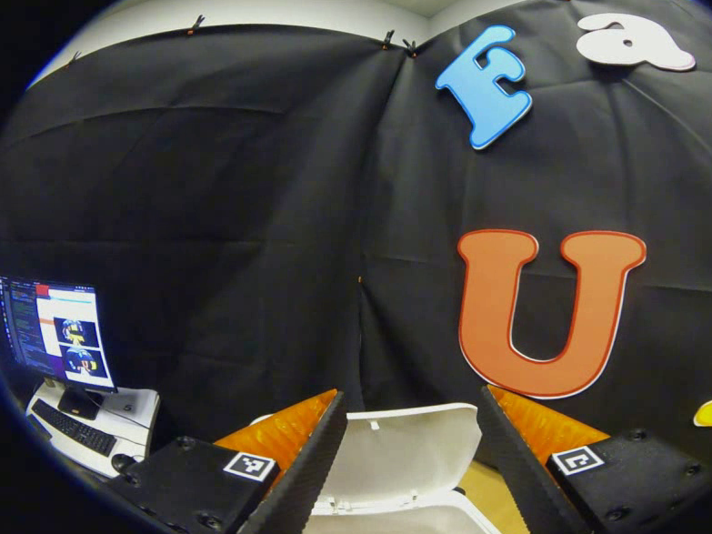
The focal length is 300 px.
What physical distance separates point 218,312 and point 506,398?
0.673 metres

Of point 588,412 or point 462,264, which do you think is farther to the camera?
point 462,264

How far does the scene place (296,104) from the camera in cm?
62.9

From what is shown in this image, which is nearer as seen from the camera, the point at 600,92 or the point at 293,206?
the point at 600,92

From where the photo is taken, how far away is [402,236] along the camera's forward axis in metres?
0.599

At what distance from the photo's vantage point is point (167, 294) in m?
0.611

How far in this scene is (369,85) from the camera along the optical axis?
65.9 cm

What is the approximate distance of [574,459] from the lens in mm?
48

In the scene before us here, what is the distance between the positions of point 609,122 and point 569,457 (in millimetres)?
477

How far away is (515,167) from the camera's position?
15.65 inches

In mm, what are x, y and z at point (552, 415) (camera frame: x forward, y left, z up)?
(85, -77, -71)

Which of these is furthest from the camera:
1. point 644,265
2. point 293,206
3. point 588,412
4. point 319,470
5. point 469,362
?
point 293,206

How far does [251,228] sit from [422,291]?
0.414m

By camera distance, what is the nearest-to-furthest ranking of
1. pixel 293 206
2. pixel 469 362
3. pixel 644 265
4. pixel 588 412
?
1. pixel 644 265
2. pixel 588 412
3. pixel 469 362
4. pixel 293 206

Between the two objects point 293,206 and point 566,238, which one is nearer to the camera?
point 566,238

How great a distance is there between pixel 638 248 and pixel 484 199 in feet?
0.890

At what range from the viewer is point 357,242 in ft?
2.283

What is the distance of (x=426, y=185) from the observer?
557 mm

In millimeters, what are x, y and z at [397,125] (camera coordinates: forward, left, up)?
(642, -87, 401)

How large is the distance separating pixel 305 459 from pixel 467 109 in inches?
25.15

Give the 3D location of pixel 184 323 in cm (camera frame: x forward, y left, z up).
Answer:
(62.9, 44.0, -15.3)

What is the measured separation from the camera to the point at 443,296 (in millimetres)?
499

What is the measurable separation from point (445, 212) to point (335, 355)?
0.464m
